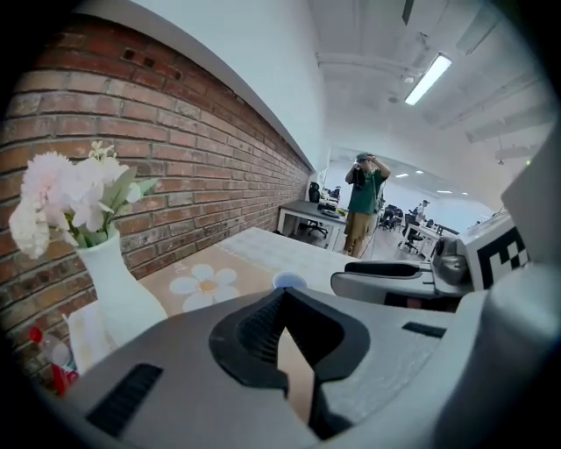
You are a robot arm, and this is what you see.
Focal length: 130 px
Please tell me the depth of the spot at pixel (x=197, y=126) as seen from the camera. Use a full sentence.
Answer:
Seen from the camera, the spot at pixel (x=197, y=126) lies at a depth of 1.4 ft.
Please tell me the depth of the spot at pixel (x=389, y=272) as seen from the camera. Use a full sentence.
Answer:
Seen from the camera, the spot at pixel (x=389, y=272) lies at a depth of 0.4 ft.
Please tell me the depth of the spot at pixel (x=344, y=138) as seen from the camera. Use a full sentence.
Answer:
Seen from the camera, the spot at pixel (x=344, y=138) lies at a depth of 8.4 ft.
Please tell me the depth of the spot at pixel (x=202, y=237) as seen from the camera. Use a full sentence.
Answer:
Seen from the camera, the spot at pixel (x=202, y=237) lies at a depth of 2.0 ft.
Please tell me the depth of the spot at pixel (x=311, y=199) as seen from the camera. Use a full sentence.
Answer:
Seen from the camera, the spot at pixel (x=311, y=199) lies at a depth of 9.4 ft.
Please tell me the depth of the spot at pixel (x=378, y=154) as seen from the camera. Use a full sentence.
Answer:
Seen from the camera, the spot at pixel (x=378, y=154) lies at a depth of 7.9 ft.
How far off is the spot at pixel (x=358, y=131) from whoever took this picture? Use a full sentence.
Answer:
The distance between the lens and the spot at pixel (x=358, y=131) is 7.8 ft.
